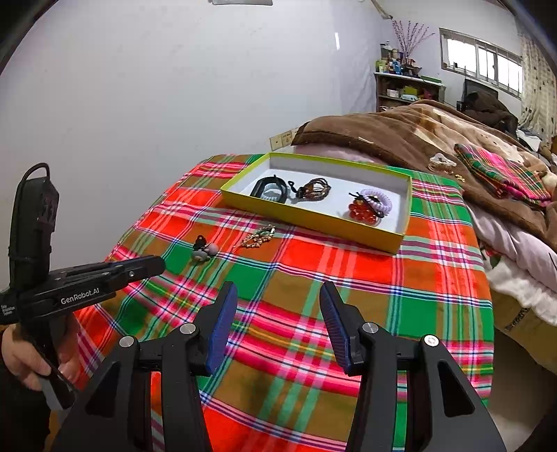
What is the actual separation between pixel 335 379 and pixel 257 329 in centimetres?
8.7

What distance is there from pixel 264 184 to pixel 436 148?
553 mm

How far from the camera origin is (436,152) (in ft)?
1.54

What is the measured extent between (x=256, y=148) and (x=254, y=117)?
0.18 meters

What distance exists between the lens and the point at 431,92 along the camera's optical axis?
1348 mm

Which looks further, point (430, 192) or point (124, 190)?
point (124, 190)

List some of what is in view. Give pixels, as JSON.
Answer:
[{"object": "band", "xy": [271, 190]}]

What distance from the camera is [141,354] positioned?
0.06 m

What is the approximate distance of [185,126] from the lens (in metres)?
0.82

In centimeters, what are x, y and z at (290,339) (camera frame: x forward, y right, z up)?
(17.9, 1.3, -9.7)

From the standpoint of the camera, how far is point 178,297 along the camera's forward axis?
0.754 feet

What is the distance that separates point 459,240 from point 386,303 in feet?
0.51

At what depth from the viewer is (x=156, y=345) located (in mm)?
68

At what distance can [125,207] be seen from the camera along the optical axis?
774 mm

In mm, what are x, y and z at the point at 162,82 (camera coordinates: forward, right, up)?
(631, -478, 632)

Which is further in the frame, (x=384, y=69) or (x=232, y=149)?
(x=384, y=69)

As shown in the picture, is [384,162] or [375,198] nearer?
[375,198]

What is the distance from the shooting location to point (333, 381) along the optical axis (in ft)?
0.47
